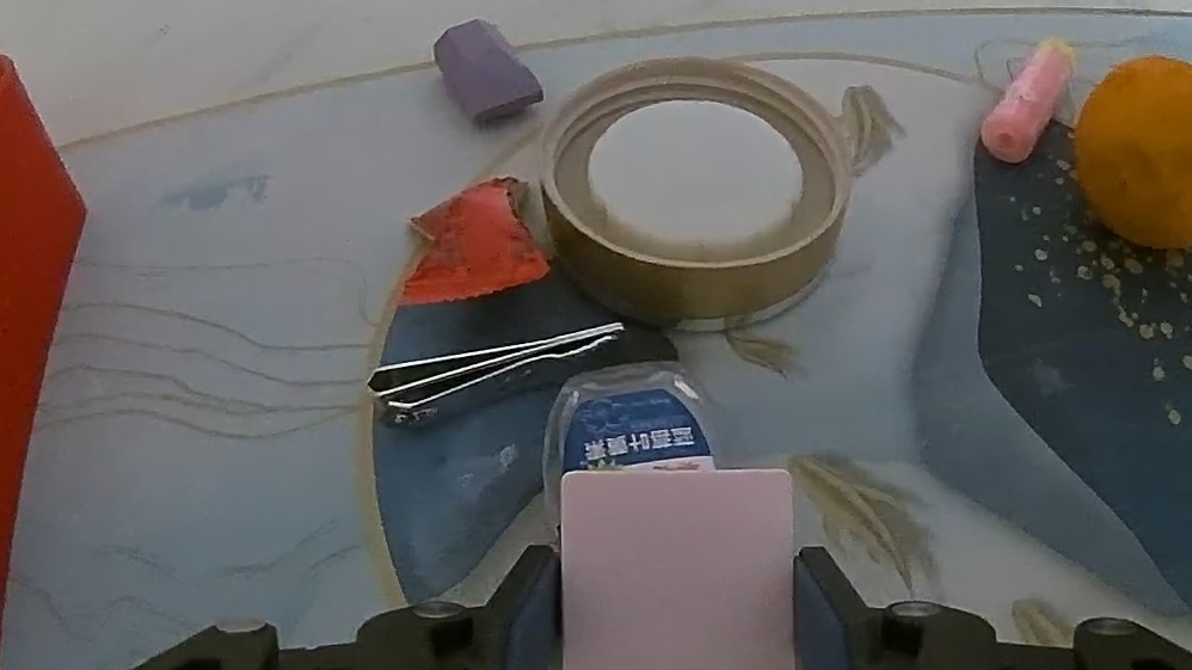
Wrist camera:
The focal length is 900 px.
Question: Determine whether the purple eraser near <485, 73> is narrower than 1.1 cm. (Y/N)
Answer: N.

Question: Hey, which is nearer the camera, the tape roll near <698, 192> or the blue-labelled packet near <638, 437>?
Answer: The blue-labelled packet.

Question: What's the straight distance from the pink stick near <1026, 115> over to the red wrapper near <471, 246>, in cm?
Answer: 16.8 cm.

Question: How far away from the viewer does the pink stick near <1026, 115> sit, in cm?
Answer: 24.9 cm.

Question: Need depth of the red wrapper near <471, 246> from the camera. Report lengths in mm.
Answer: 196 mm.

